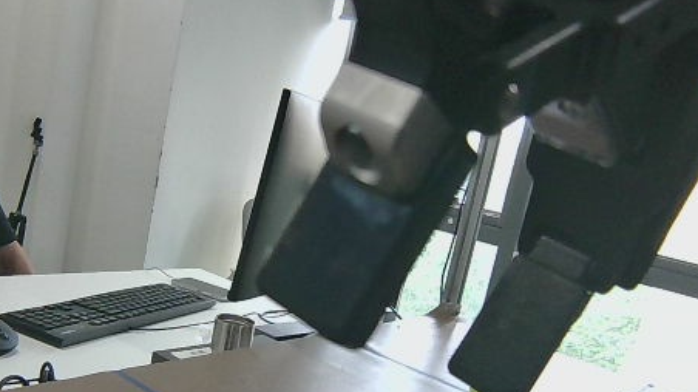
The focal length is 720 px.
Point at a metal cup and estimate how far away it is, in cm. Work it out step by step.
Location: (232, 334)
Endpoints: (212, 332), (252, 332)
Apparent span = 252 - 212 = 40 px
Physical span ~ 5.6 cm
Distance = focal length * physical span / apparent span = 720 * 5.6 / 40 = 100.8 cm
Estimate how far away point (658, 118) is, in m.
0.194
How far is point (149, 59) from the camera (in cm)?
241.5
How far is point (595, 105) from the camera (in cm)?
16.7
